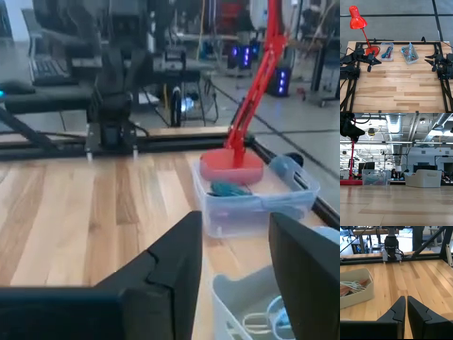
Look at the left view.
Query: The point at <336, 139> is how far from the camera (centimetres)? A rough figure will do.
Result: Around 328 cm.
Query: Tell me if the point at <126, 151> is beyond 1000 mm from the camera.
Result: no
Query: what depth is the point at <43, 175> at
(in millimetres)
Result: 668 mm from the camera.
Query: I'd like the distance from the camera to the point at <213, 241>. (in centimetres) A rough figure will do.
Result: Looks like 47 cm.
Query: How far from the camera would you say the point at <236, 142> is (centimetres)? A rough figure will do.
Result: Approximately 66 cm.
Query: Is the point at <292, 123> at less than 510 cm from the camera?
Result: yes
